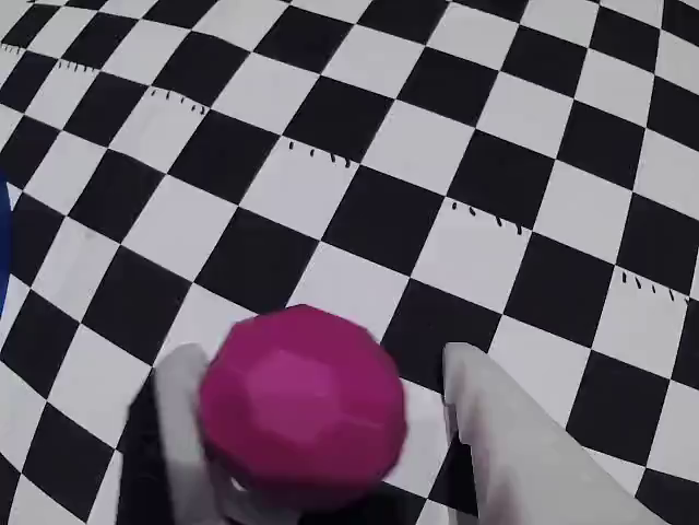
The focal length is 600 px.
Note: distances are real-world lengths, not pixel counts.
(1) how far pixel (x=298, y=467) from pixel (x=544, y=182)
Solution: 0.083 meters
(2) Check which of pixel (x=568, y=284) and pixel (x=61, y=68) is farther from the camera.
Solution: pixel (x=61, y=68)
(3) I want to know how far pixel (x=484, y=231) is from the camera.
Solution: 0.126 meters
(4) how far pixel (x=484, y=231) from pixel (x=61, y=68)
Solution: 0.128 meters
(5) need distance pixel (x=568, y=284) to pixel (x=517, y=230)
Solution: 0.016 meters
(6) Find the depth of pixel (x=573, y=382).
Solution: 0.113 meters
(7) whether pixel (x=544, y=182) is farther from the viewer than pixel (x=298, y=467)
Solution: yes
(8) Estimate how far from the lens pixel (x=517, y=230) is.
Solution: 0.126 meters
